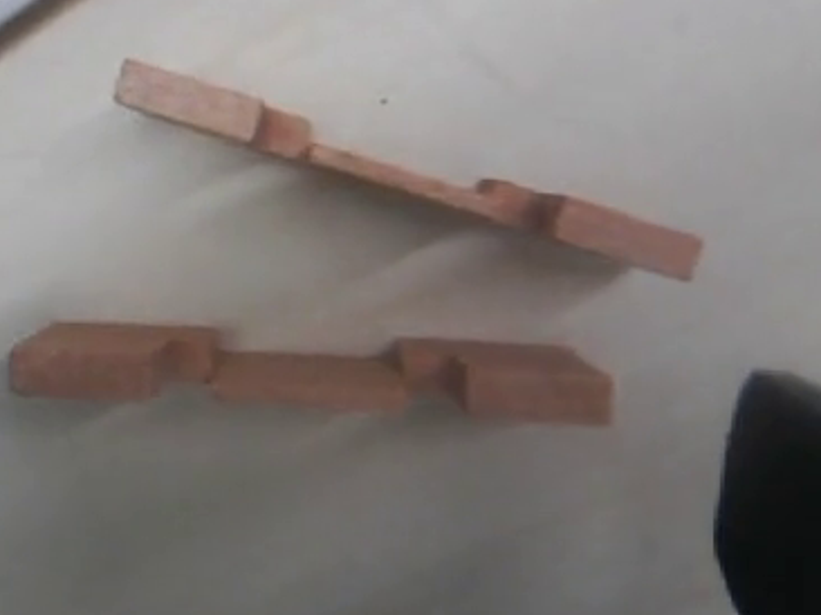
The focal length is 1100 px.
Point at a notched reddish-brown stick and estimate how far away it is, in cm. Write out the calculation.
Pixel: (227, 115)
Endpoints: (118, 80), (696, 261)
Apparent size = √((696 − 118)² + (261 − 80)²) = 606 px
Physical size ≈ 7.3 cm
Depth = focal length × physical size / apparent size = 1100 × 7.3 / 606 = 13.3 cm
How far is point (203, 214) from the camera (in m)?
0.158
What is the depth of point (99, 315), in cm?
15.8
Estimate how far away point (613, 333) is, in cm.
15.7
